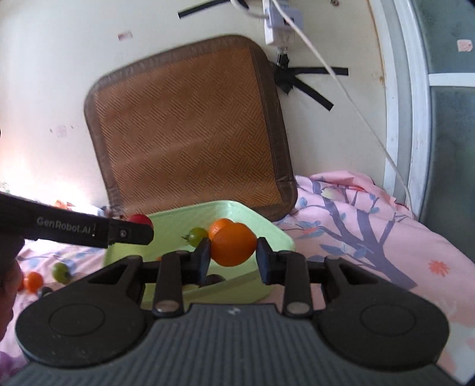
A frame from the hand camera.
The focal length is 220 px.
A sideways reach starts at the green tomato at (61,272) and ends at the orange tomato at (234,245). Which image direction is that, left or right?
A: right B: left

A

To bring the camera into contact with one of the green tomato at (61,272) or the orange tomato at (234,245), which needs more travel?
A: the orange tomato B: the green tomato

B

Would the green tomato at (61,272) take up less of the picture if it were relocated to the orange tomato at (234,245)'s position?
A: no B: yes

A

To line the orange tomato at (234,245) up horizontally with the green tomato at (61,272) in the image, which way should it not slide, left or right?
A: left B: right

B

